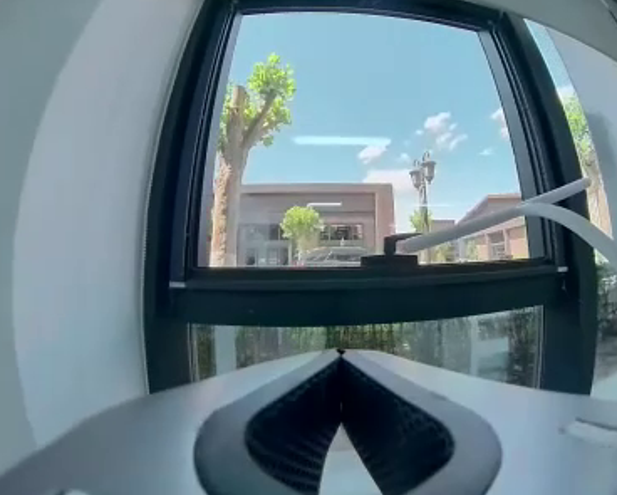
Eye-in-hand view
Input: In terms of distance from the camera, does pixel (128, 371) exceed pixel (520, 84)? Write 1 for yes and 0 for no.
Output: 0
Input: In terms of distance from the camera, does pixel (123, 198) exceed pixel (290, 2)? Write 1 for yes and 0 for no.
Output: 0
Input: In terms of distance from the camera, does pixel (361, 106) exceed pixel (384, 287)? Write 1 for yes and 0 for no.
Output: 1
Input: Pixel (525, 22) is how far from the camera? Answer in centimeters. Round it. Tell me briefly.
Output: Its depth is about 42 cm.
Input: Report the point-to-point distance between pixel (128, 371) and pixel (520, 84). Answer in centimeters. Round it. Tell me briefly.
Output: I get 102 cm.
